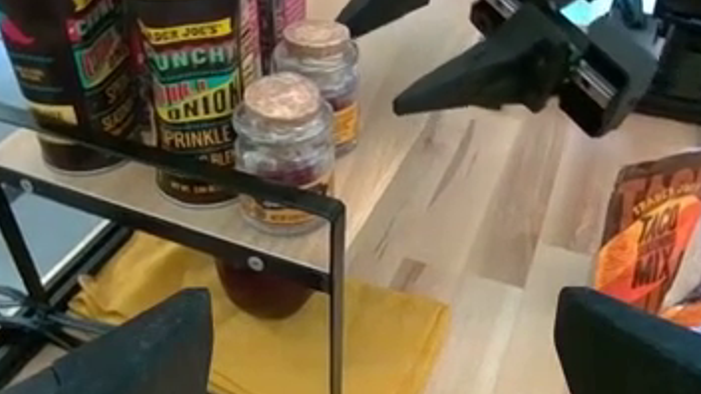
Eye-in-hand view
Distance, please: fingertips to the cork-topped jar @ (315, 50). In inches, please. About 7.8 in
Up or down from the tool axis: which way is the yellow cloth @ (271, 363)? Down
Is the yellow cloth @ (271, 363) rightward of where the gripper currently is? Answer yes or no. No
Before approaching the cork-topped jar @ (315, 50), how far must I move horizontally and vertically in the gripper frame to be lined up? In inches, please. 0.4 in to the left; 1.0 in up
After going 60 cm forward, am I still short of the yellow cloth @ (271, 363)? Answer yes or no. No
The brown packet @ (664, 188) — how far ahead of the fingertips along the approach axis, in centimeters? About 26.9 cm
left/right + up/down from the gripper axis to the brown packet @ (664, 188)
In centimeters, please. 19.7 cm to the right; 6.1 cm down
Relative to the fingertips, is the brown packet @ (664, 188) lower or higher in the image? Higher
